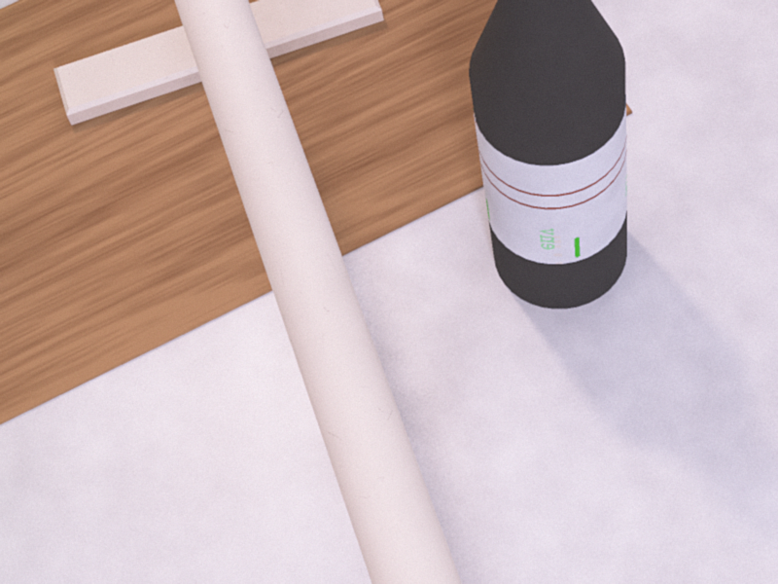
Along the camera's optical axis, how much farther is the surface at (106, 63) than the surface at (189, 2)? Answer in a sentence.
It's 30.1 cm deeper.
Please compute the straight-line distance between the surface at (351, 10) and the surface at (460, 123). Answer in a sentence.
My estimate is 8.1 cm.
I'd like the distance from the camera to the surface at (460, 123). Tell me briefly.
Maybe 84.4 cm.
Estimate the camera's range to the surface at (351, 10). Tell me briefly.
Maybe 87.0 cm.
